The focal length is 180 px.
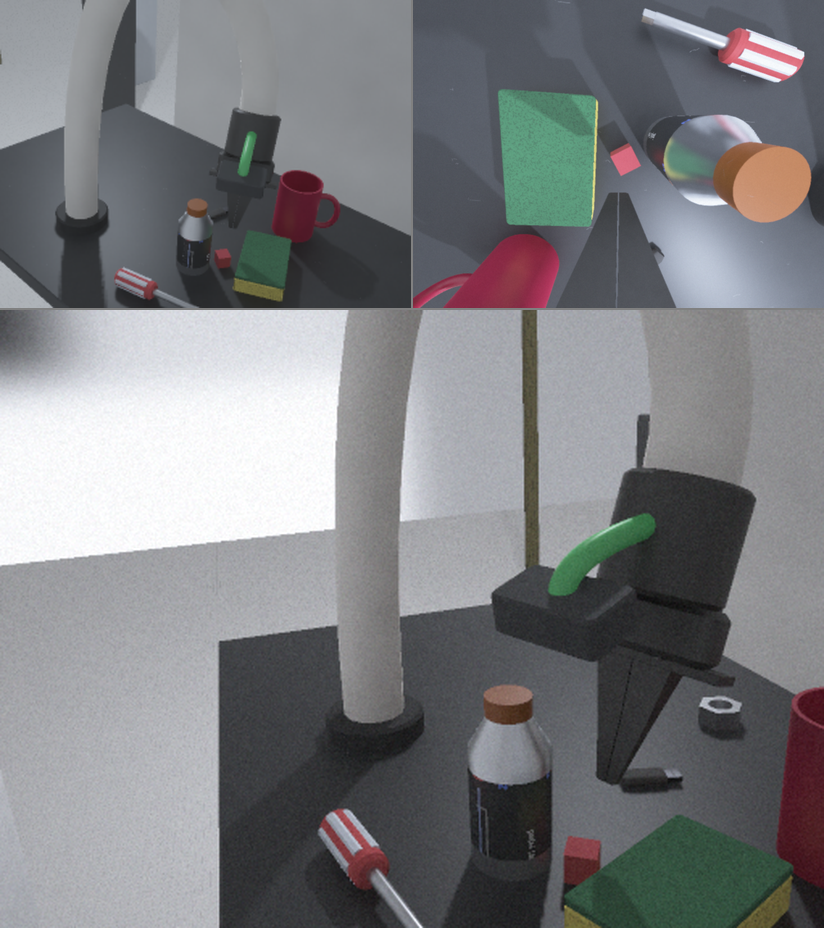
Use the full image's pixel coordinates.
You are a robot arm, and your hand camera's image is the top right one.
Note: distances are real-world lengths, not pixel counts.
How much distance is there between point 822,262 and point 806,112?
0.191m

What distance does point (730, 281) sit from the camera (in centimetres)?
21.9

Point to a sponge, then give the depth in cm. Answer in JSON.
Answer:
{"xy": [548, 157], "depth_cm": 14.6}

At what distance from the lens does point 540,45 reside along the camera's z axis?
0.157 m

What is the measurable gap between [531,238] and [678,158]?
178 millimetres

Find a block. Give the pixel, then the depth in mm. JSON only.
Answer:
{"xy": [625, 159], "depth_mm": 161}

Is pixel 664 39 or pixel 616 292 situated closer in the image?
pixel 664 39

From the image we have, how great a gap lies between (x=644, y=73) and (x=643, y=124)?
0.158 feet

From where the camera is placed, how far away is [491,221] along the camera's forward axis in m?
0.188

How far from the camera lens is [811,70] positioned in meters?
0.173

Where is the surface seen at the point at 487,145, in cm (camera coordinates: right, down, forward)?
(-12.7, -0.8, 17.2)

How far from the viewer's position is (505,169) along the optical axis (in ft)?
0.481

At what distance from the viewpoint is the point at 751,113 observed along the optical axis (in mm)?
179

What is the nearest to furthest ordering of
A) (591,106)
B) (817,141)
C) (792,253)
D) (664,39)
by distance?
(591,106)
(664,39)
(817,141)
(792,253)

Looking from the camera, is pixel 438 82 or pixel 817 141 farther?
pixel 817 141

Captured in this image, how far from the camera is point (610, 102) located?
17.0 centimetres

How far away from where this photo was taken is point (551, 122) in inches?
5.55

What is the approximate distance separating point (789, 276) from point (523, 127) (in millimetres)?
348

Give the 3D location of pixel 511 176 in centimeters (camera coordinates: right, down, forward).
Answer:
(-8.9, 1.9, 14.8)

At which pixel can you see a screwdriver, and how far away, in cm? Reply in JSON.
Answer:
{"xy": [737, 48], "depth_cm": 14.2}

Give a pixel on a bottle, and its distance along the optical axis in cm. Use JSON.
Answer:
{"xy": [728, 166], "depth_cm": 7.1}
